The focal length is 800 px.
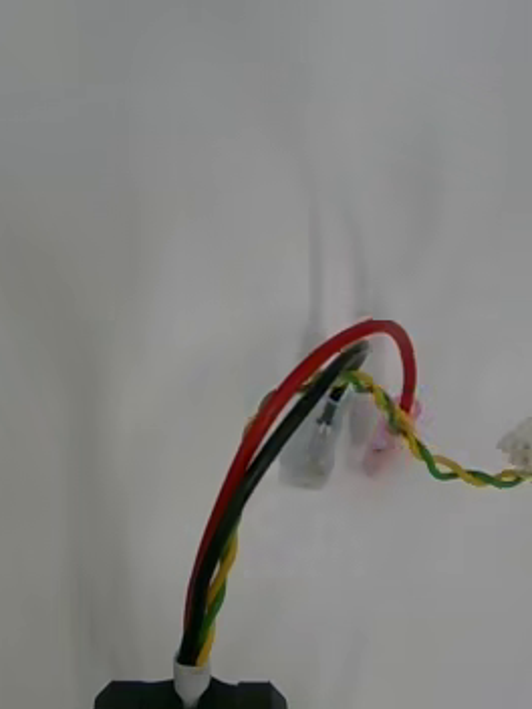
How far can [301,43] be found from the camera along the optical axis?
119mm

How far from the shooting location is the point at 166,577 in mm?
157

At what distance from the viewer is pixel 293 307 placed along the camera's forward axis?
0.137 m

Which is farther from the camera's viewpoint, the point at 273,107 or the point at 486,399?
the point at 486,399

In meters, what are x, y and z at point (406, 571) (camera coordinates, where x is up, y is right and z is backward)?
(-0.043, 0.027, -0.162)

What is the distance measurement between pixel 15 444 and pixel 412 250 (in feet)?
0.255

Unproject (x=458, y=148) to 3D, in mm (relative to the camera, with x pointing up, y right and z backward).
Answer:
(33, 31, -129)

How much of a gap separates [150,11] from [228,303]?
48 mm

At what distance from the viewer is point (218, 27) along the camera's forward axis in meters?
0.117

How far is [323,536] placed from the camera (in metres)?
0.157

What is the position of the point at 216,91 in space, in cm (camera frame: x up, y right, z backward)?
(4.1, -0.8, -12.1)

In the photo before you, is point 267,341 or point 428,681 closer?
point 267,341

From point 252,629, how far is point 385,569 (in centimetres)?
3.0

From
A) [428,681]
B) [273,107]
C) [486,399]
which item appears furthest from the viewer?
[428,681]

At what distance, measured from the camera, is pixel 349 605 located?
0.538 feet

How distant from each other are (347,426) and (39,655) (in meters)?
0.079

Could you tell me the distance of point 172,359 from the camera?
13.8 centimetres

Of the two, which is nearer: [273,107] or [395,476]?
[273,107]

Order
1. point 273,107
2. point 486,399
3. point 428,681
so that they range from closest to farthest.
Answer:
point 273,107 < point 486,399 < point 428,681

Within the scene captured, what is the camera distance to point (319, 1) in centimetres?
11.7

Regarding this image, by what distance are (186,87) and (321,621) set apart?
0.108m

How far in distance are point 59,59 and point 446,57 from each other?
0.059 meters

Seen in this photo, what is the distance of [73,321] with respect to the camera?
0.438 ft
